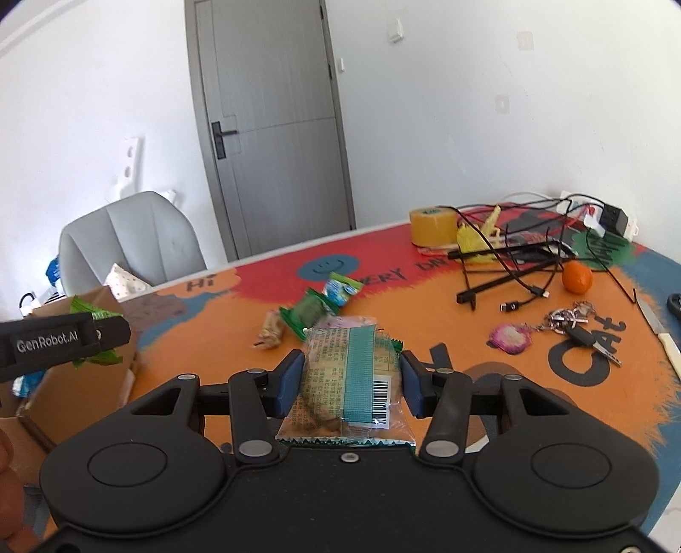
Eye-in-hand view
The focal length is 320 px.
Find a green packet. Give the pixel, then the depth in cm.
307,311, 32 centimetres
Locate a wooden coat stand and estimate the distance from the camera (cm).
not found
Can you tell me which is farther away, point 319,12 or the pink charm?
point 319,12
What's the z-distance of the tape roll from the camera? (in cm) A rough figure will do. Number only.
48
